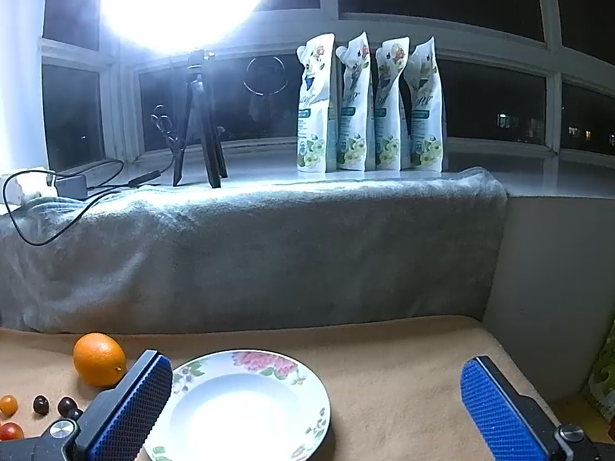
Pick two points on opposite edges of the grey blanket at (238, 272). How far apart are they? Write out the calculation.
Actual size ≈ 17.7 cm
Opposite edges: (234, 187), (241, 329)
Size in the image = √((241 − 234)² + (329 − 187)²) = 142 px
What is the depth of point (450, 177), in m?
0.419
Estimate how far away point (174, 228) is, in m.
0.377
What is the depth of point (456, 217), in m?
0.398
